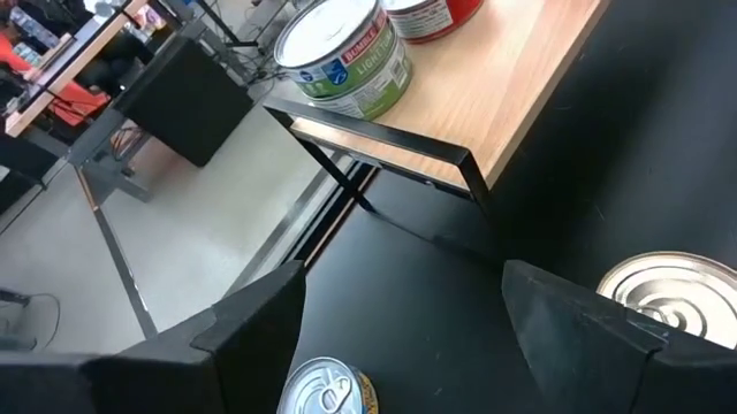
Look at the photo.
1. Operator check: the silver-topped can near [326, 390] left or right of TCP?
left
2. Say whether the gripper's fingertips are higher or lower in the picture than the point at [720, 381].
Higher.
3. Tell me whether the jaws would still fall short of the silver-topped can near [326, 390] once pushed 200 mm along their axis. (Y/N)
N.
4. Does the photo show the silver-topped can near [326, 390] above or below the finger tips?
Below.
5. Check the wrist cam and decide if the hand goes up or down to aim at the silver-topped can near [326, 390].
down
